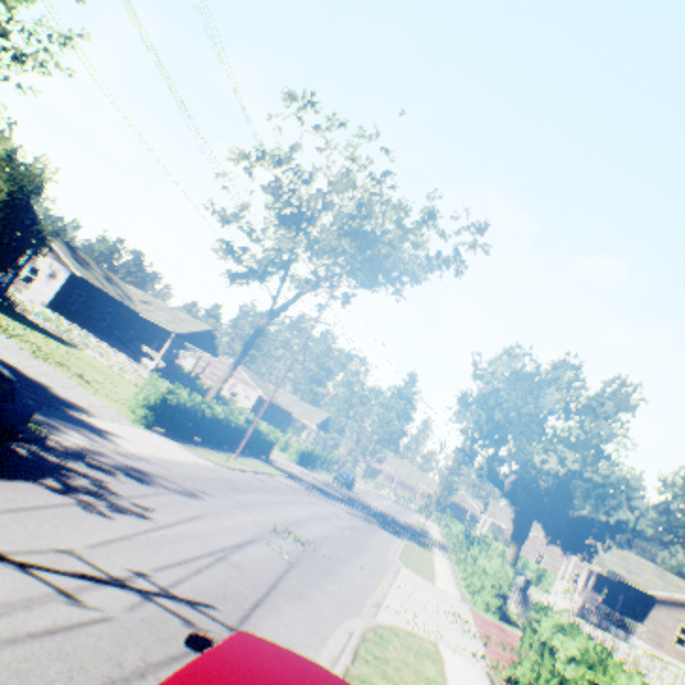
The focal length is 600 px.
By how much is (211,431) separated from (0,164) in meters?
19.9

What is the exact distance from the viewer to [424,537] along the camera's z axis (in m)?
50.6

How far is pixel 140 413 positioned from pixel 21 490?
16.8m

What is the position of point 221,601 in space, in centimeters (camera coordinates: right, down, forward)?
(-193, 439, 1107)

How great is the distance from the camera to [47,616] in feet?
25.4

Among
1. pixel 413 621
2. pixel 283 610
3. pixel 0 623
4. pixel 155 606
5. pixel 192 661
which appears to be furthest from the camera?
pixel 413 621

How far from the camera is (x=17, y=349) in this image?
29274 mm

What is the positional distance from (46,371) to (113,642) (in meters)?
22.5

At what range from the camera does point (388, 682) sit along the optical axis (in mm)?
10650

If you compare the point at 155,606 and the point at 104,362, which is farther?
the point at 104,362

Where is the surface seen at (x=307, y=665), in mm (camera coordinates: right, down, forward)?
(-203, 2406, 4763)

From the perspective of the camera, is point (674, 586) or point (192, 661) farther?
point (674, 586)

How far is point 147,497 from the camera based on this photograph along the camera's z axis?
16013mm

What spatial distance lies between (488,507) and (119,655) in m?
75.7

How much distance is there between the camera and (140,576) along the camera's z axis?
34.1 feet

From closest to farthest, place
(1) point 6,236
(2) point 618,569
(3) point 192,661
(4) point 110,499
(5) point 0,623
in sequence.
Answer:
1. (3) point 192,661
2. (5) point 0,623
3. (4) point 110,499
4. (1) point 6,236
5. (2) point 618,569

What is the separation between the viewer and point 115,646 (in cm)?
777

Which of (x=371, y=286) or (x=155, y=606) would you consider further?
(x=371, y=286)

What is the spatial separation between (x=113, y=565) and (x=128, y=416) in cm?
1926

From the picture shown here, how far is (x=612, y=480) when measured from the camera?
29267mm

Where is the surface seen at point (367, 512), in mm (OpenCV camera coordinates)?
(2383, 12770, 46600)

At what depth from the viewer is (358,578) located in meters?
18.9

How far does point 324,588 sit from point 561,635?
6298mm
